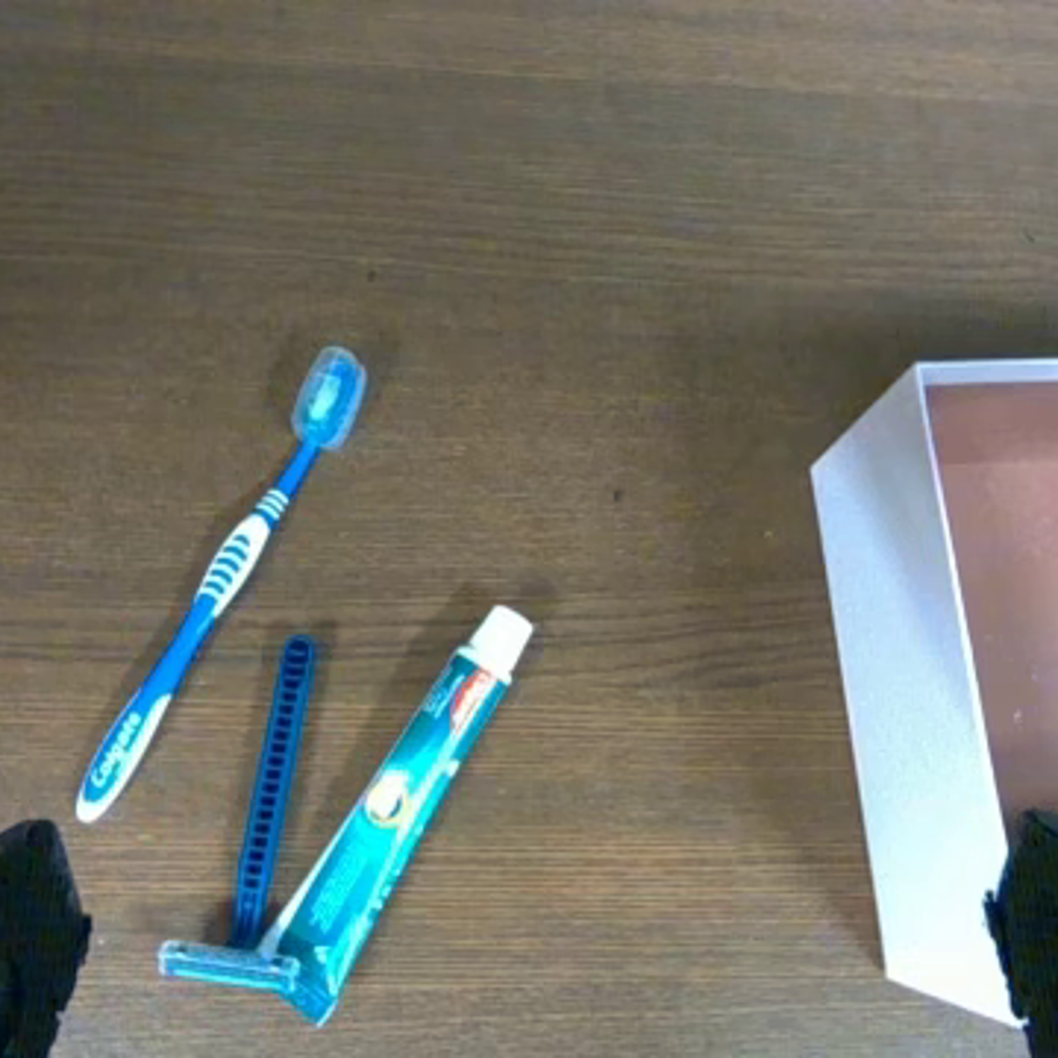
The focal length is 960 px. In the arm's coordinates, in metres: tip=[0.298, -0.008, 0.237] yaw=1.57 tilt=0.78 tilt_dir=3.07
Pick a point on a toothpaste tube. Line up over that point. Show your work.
Toothpaste tube: at (298, 965)
Where the gripper would land: (489, 852)
Gap right in the picture ≈ -0.060 m
Gap up in the picture ≈ -0.035 m
Picture right, in the arm's axes = (cos(yaw), sin(yaw)) = (cos(1.57), sin(1.57)) = (0.001, 1.000)
Picture up, in the arm's axes = (-sin(yaw), cos(yaw)) = (-1.000, 0.001)
Move = gap right · picture right + gap up · picture up = -0.060 · (0.001, 1.000) + (-0.035) · (-1.000, 0.001) = (0.035, -0.060) m
Target = tip + move = (0.298, -0.008) + (0.035, -0.060) = (0.333, -0.068) m
Distance to move = √(0.035² + (-0.060)²) = 0.069 m
Lined up before the move (within 0.02 m)? 0.069 ≥ 0.02, so no
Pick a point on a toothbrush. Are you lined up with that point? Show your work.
Toothbrush: at (339, 377)
Where the gripper would land: (489, 852)
Gap right in the picture ≈ -0.061 m
Gap up in the picture ≈ 0.166 m
Picture right, in the arm's axes = (cos(yaw), sin(yaw)) = (cos(1.57), sin(1.57)) = (0.001, 1.000)
Picture up, in the arm's axes = (-sin(yaw), cos(yaw)) = (-1.000, 0.001)
Move = gap right · picture right + gap up · picture up = -0.061 · (0.001, 1.000) + 0.166 · (-1.000, 0.001) = (-0.166, -0.061) m
Target = tip + move = (0.298, -0.008) + (-0.166, -0.061) = (0.132, -0.069) m
Distance to move = √((-0.166)² + (-0.061)²) = 0.177 m
Lined up (within 0.02 m)? 0.177 ≥ 0.02, so no
